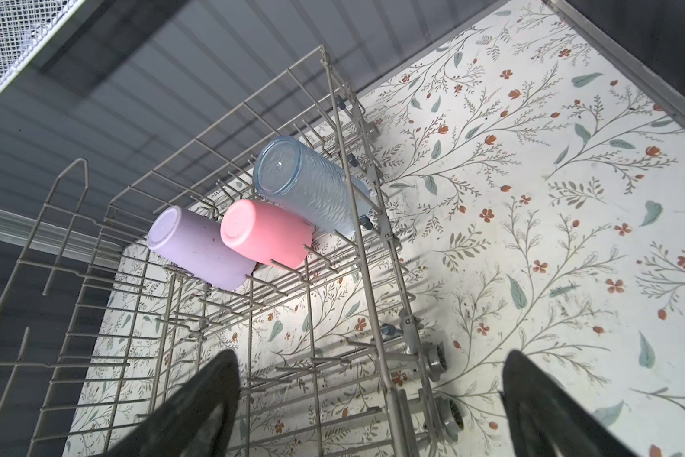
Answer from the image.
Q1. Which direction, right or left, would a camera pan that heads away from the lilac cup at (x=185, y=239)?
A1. Right.

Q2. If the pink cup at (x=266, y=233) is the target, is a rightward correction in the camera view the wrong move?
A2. Yes.

